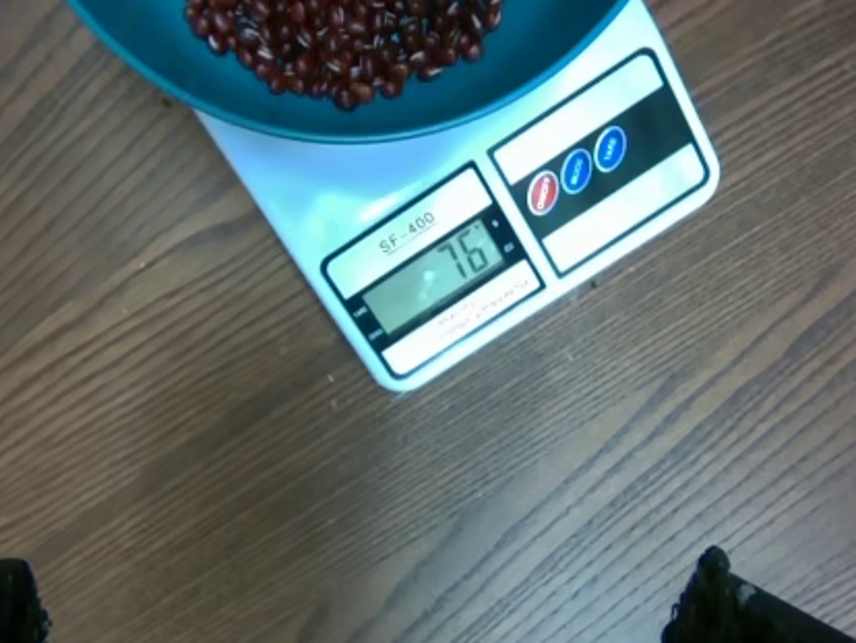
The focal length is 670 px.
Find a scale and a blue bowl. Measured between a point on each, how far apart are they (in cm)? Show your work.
Scale: pixel (447, 226), depth ≈ 24.8 cm
Blue bowl: pixel (555, 19), depth ≈ 19.1 cm
Gap in the image plane ≈ 5.4 cm
Depth gap = 24.8 - 19.1 = 5.7 cm
Straight-line distance = sqrt(gap in the image plane^2 + depth gap^2) = sqrt(5.4^2 + 5.7^2) = 7.9 cm
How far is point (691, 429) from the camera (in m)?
0.284
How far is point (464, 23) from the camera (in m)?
0.211
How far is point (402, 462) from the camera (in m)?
0.285
